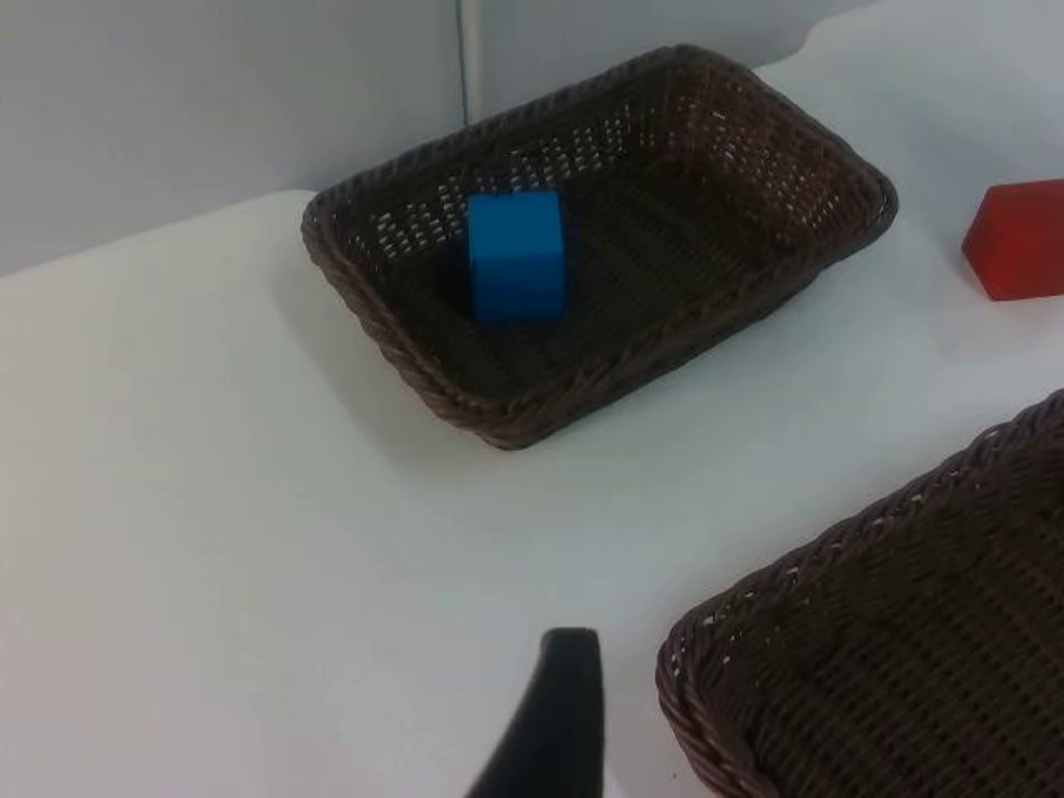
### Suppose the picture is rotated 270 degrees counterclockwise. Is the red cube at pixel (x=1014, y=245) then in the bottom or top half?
bottom

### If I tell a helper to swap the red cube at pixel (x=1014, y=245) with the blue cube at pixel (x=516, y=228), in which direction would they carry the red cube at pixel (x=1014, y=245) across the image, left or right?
left

